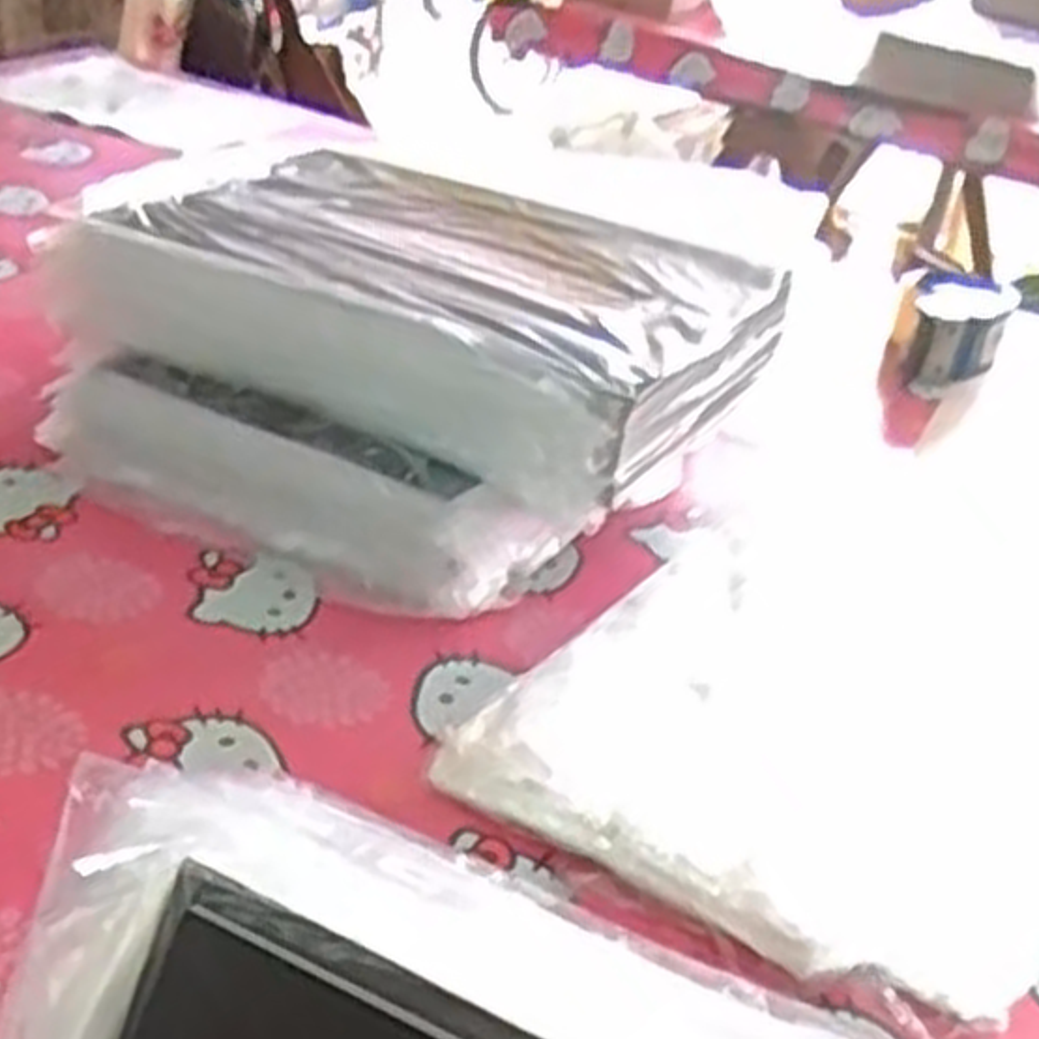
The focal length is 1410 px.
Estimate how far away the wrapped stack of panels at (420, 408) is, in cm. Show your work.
Edges: (44, 290), (786, 319)
Real size ≈ 47.9 cm
Size in pixels = sqrt((786 - 44)^2 + (319 - 290)^2) = 743 px
Depth = focal length * real size / size in pixels = 1410 * 47.9 / 743 = 90.9 cm
